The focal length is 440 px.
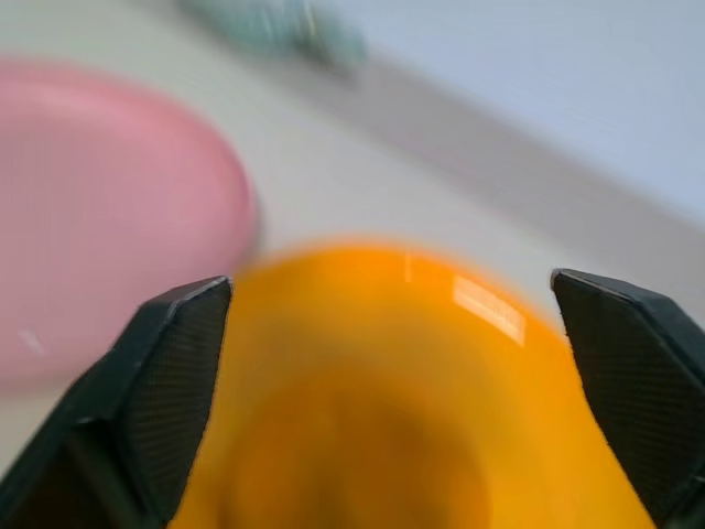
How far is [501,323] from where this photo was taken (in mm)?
220

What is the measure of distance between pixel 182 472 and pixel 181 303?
0.092ft

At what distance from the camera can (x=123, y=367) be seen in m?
0.06

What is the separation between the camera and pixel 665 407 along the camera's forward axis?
0.07 m

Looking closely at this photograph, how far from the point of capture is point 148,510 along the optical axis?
0.06 m

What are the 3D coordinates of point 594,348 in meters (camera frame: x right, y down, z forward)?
(0.048, 0.016, 0.083)

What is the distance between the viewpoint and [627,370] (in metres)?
0.07

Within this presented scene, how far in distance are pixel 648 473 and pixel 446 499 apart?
108 millimetres

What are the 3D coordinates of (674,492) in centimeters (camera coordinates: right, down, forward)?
(4.8, 3.4, 6.4)

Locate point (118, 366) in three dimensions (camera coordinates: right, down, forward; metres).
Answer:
(-0.033, 0.015, 0.061)

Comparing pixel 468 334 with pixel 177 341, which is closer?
pixel 177 341

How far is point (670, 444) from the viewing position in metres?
0.06

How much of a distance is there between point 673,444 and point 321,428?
0.398 feet

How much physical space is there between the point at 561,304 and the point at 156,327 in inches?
3.26

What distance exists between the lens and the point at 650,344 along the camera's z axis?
6.7 centimetres

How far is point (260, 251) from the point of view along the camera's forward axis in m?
0.23

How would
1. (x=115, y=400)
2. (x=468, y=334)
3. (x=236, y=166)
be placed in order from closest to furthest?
(x=115, y=400) < (x=468, y=334) < (x=236, y=166)

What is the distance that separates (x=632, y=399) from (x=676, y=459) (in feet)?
0.04

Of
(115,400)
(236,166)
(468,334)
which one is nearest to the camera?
(115,400)

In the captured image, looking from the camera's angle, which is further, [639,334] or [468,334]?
[468,334]

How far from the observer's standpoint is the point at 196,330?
0.08 metres
